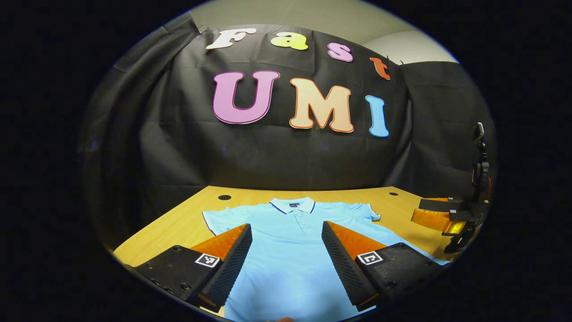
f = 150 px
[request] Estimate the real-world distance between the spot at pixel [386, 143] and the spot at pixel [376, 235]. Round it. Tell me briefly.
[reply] About 60 centimeters apart.
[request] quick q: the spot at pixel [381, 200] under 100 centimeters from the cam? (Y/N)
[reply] Y
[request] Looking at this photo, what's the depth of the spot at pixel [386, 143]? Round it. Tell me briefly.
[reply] Close to 65 centimeters.
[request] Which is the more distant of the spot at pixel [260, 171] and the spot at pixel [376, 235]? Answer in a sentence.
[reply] The spot at pixel [260, 171] is deeper.
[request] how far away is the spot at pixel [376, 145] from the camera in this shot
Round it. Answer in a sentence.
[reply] It's about 65 centimeters away.
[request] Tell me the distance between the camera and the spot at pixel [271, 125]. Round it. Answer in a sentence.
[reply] It's 60 centimeters away.
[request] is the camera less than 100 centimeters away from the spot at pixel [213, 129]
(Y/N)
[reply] Y
